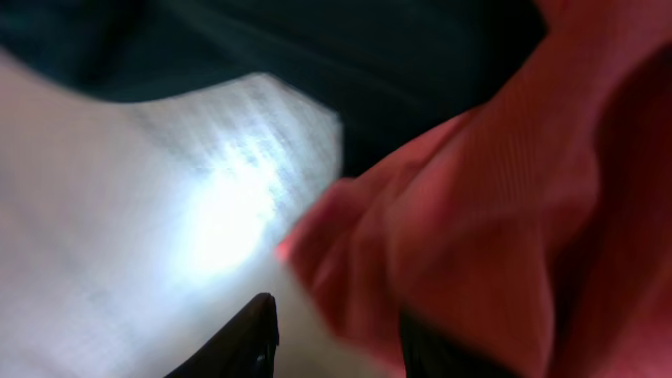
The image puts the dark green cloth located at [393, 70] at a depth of 8.9 centimetres.
